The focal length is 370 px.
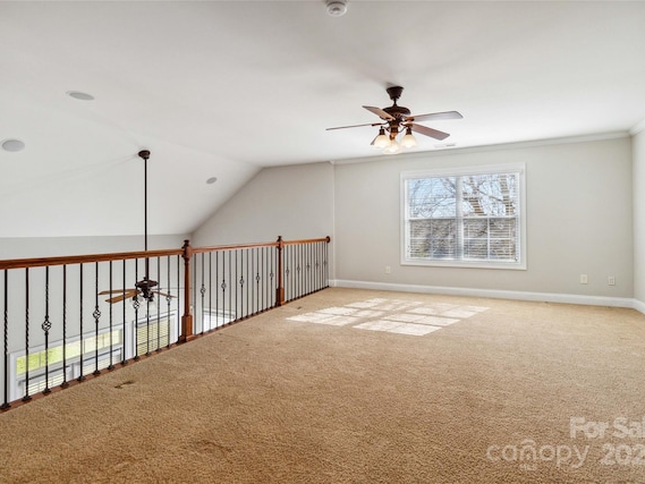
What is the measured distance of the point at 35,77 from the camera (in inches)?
123

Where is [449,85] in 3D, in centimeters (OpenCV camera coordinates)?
(114, -140, 330)

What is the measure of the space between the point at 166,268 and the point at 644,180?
26.8 ft

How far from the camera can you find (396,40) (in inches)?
98.9

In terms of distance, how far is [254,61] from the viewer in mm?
2825

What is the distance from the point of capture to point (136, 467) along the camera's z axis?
175 cm

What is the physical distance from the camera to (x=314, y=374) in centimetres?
285

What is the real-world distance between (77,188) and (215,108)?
9.29ft

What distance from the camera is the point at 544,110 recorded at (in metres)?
3.97

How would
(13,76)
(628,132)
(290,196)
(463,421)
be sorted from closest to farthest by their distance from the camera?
(463,421) < (13,76) < (628,132) < (290,196)

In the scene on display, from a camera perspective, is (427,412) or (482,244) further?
(482,244)

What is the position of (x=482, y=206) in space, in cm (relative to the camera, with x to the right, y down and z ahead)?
(251, -55, 578)

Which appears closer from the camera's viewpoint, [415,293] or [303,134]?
[303,134]

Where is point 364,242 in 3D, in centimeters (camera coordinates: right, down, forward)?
(75, 0, 661)

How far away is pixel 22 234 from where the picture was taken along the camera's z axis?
549 centimetres

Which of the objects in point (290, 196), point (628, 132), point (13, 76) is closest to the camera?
point (13, 76)

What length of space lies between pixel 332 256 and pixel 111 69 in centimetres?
464

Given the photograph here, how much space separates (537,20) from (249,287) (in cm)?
679

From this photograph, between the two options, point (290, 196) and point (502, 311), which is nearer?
point (502, 311)

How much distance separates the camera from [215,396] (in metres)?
2.49

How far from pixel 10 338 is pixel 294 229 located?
4.81m

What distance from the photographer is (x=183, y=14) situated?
221 cm

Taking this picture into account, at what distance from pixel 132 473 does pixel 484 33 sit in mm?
3203
